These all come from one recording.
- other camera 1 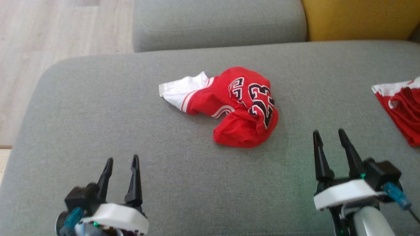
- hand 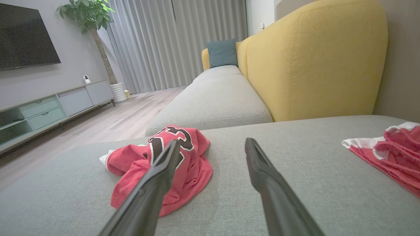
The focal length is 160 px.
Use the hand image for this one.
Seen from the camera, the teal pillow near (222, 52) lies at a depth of 2.58 m.
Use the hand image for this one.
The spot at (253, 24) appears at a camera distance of 2.55 m.
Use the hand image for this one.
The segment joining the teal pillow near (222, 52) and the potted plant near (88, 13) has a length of 2.42 m.
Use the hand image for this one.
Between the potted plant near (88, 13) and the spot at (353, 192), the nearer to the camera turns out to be the spot at (353, 192).
